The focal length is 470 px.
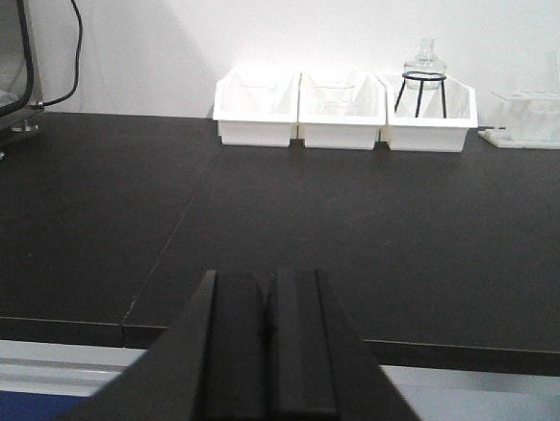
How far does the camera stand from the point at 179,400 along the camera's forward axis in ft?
0.229

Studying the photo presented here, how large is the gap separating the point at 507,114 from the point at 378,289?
650mm

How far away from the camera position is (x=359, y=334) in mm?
410

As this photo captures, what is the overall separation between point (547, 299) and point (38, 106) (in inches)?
37.20

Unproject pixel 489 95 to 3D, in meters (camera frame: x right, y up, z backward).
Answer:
(0.453, 0.249, -1.039)

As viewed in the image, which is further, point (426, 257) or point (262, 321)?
point (426, 257)

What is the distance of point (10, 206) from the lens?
61.3 cm

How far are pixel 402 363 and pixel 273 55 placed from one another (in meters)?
0.768

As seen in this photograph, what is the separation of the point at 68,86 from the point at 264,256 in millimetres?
781

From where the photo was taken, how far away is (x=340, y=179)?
0.734 meters

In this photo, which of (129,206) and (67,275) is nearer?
(67,275)

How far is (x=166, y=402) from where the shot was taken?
0.069 m

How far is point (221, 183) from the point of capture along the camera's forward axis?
0.703 m

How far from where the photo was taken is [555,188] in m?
0.731

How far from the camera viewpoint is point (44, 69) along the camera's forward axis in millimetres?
1042

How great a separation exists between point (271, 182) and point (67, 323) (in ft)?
1.213

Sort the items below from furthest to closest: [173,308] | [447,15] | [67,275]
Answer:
[447,15] → [67,275] → [173,308]

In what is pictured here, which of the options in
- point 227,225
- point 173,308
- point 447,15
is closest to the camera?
point 173,308

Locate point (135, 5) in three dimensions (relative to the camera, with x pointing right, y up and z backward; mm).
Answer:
(-304, 432, -977)

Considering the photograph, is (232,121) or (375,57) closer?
(232,121)

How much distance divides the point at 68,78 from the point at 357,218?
0.783m

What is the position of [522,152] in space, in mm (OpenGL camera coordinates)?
(444, 107, -885)

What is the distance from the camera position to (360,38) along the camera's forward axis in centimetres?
99.2
